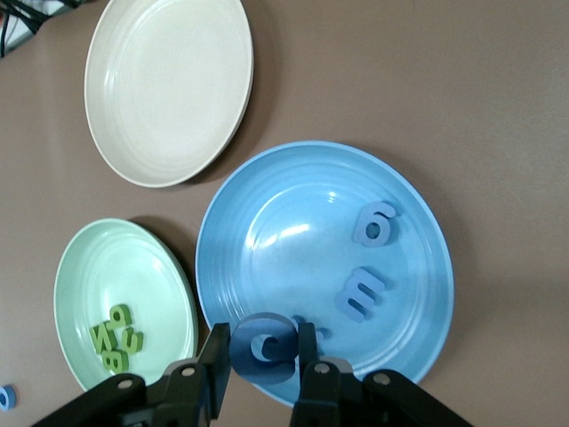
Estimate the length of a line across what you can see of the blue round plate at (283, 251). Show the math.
Actual span ≈ 18.6 cm
Edges: (207, 211), (452, 296)
Span in the image = √((452 − 207)² + (296 − 211)²) = 259 px
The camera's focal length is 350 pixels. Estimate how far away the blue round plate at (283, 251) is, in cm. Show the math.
Distance = focal length × actual span ÷ span in the image = 350 × 18.6 ÷ 259 = 25.1 cm
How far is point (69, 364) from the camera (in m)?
0.374
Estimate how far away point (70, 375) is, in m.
0.407
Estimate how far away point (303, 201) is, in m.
0.265
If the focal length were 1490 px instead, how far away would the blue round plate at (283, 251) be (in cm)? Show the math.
Distance = focal length × actual span ÷ span in the image = 1490 × 18.6 ÷ 259 = 107.0 cm
